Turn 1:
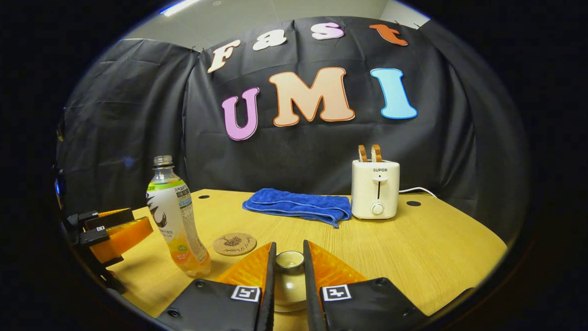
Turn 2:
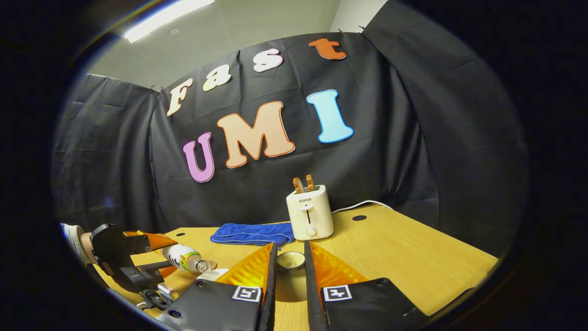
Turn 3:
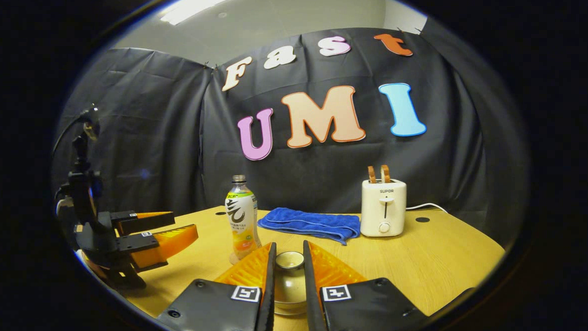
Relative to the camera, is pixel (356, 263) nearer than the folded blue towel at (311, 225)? yep
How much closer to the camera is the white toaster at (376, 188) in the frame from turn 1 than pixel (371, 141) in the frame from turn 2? 11.6 inches
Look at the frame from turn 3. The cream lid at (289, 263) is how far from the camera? 4.4 inches
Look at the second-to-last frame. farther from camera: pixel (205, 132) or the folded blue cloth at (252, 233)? pixel (205, 132)
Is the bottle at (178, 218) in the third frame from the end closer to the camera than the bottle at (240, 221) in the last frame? yep
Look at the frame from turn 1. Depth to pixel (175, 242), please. 5.3 inches
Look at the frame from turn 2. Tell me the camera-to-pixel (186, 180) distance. 33.8 inches
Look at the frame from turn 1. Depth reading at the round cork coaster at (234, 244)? 10.7 inches
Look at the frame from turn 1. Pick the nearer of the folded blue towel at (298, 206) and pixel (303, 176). the folded blue towel at (298, 206)
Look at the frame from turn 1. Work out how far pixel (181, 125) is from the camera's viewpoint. 36.7 inches
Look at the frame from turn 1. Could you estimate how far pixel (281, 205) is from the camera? 18.4 inches
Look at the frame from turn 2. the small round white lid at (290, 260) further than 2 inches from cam yep
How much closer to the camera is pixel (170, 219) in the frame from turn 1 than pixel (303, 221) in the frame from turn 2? 12.3 inches
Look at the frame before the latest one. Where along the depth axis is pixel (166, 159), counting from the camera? 35.4 inches
